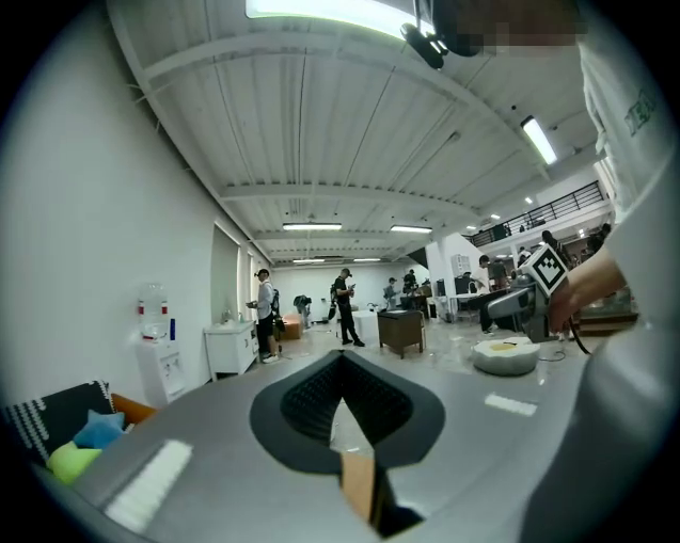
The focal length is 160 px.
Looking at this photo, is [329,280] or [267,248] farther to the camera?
[329,280]

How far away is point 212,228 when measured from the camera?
2.139m

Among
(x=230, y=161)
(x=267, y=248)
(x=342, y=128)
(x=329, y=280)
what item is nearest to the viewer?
(x=342, y=128)

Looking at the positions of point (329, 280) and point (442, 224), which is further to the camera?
point (329, 280)

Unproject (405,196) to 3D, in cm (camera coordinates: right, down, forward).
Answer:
(120.3, -138.7, 272.2)

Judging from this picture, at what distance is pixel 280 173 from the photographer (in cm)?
204.1

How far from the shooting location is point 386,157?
1.885m

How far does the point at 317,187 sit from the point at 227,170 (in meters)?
1.336

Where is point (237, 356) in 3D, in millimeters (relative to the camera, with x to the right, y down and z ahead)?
(-1344, 1120, 1762)

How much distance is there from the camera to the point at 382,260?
18.385 feet

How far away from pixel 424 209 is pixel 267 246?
14.373 feet

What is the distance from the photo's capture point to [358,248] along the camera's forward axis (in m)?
5.235

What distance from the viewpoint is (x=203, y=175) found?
1.477 metres

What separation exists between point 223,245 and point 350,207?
2.628 metres

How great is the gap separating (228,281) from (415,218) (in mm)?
4514

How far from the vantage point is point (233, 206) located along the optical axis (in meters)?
2.471

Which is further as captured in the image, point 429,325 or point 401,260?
point 401,260

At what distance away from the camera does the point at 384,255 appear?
17.955 feet

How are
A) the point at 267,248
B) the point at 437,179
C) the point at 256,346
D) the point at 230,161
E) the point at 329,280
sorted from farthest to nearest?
the point at 329,280
the point at 267,248
the point at 256,346
the point at 437,179
the point at 230,161

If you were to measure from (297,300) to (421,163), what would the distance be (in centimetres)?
487.7

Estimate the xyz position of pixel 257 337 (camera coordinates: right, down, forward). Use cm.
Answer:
(-157.5, 127.0, 277.3)

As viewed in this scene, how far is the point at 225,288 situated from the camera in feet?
8.857

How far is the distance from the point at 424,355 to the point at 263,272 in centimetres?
324.8
